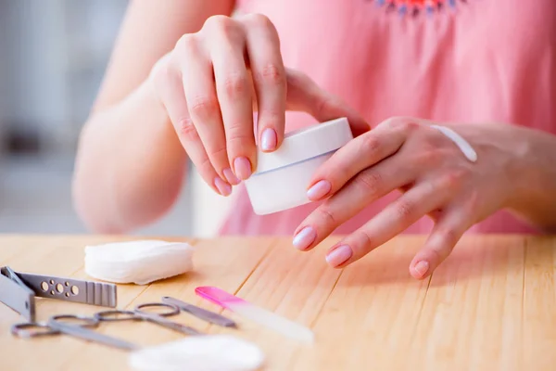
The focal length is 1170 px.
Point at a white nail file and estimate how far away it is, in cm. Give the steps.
Pixel: (256, 313)
Opposite edges: (196, 287), (314, 339)
Size in pixels = √((314 - 196)² + (339 - 287)²) = 129 px
True size ≈ 7.8 cm
Distance from the camera = focal length × true size / size in pixels = 1170 × 7.8 / 129 = 70.7 cm
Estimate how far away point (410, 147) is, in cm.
82.8
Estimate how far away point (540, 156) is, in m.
0.923
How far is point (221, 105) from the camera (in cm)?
79.3
